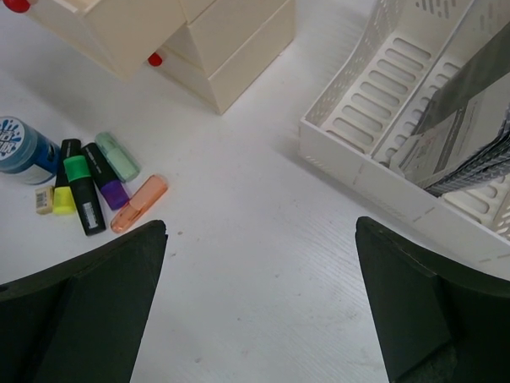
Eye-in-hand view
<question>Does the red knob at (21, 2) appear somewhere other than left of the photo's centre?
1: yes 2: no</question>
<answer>2</answer>
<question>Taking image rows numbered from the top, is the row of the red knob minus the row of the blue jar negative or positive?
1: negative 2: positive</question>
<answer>1</answer>
